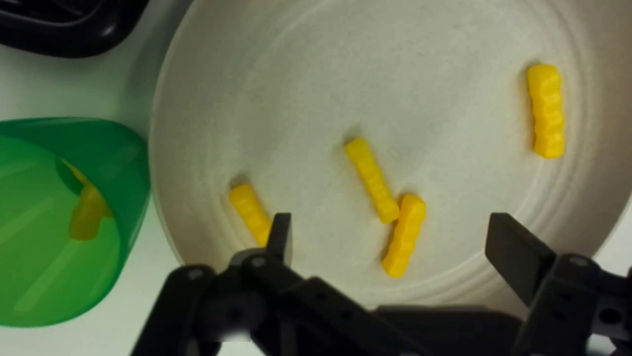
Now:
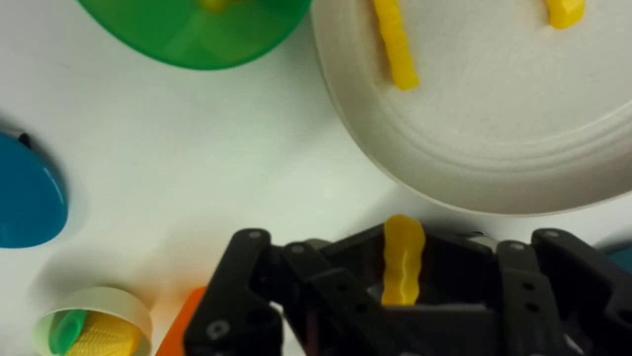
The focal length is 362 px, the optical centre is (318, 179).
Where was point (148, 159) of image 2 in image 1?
[61, 342]
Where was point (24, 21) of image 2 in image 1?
out of view
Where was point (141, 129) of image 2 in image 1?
hidden
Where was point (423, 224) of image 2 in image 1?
on the gripper
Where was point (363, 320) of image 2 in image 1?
on the gripper
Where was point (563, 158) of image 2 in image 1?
[449, 296]
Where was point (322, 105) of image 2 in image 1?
hidden
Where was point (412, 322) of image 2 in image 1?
on the gripper
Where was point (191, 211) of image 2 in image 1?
out of view
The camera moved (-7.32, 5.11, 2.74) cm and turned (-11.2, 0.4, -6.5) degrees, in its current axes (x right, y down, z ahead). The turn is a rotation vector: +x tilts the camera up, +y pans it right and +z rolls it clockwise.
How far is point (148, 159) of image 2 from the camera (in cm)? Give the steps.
In image 1: (61, 342)
Lens distortion: small
Corrected for the turn = (61, 342) rotated by (11.2, -0.4, 6.5) degrees = (60, 236)
Shift in x = 60 − 148 = -88 px
Pixels from centre = 60 − 318 = -258 px
Depth = (focal length × move right − pixels from centre × move ahead) / shift = (362 × (-7.32) − (-258) × 2.74) / (-88) = (-2649.84 − (-706.92)) / (-88) = -1942.92 / (-88) = 22.1 cm
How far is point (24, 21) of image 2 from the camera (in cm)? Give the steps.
In image 1: out of view, so can't triangulate
Depth by eye ≈ 17.6 cm
